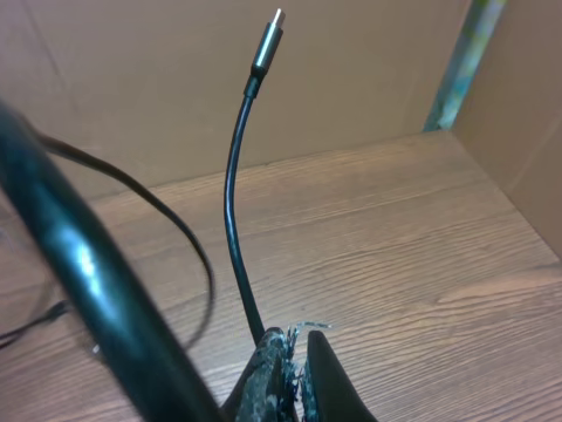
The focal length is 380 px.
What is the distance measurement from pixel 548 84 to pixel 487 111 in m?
0.15

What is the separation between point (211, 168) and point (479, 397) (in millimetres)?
594

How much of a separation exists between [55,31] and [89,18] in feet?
0.15

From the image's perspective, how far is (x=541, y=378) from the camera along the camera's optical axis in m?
0.51

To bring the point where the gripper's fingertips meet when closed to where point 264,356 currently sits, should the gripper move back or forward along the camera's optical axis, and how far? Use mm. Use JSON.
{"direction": "back", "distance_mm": 18}

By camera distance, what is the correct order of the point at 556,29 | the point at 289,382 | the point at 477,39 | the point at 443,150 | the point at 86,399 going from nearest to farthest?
the point at 289,382 → the point at 86,399 → the point at 556,29 → the point at 477,39 → the point at 443,150

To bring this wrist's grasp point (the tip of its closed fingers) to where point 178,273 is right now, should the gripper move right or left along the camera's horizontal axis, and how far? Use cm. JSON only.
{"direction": "left", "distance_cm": 17.3}

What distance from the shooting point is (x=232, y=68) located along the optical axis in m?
0.62

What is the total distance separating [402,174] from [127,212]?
0.54m

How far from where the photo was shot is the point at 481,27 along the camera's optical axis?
686 millimetres

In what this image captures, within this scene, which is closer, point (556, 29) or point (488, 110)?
point (556, 29)

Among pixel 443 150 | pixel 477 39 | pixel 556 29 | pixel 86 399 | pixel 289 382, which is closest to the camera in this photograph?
pixel 289 382

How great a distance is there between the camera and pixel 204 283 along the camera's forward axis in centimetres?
62.3

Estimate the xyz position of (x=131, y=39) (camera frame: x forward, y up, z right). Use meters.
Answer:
(0.547, 0.243, -0.211)

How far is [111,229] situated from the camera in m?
0.70

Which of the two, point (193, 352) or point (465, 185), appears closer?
point (193, 352)

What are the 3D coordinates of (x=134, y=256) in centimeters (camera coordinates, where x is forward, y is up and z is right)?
(65.9, -7.6, -24.8)

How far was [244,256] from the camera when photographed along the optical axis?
2.144 ft

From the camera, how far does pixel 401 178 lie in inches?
30.00

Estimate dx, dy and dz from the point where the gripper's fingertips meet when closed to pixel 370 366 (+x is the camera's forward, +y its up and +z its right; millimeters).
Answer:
(439, -187, 123)

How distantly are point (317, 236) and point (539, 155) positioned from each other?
1.361ft

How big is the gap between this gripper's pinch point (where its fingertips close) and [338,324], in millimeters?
505

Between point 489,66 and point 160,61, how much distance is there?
0.60 m

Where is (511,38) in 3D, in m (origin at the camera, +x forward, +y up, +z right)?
(0.643, 0.306, 0.408)

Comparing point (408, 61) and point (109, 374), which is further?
point (408, 61)

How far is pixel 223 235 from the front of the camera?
0.68 metres

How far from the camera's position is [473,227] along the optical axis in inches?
26.82
